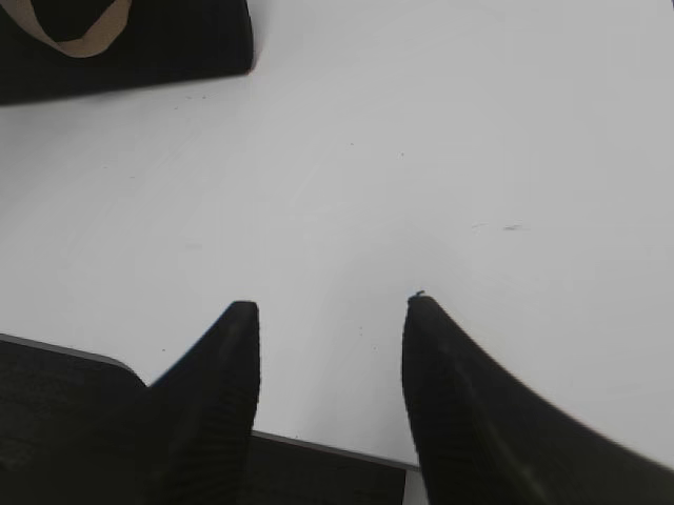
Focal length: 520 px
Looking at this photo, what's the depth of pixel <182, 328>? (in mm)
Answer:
342
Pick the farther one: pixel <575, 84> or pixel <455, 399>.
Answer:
pixel <575, 84>
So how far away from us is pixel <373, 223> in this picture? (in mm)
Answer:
397
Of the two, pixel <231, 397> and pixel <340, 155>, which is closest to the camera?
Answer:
pixel <231, 397>
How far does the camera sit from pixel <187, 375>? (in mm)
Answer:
86
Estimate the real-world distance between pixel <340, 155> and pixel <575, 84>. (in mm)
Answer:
245
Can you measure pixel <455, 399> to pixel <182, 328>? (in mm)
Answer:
291
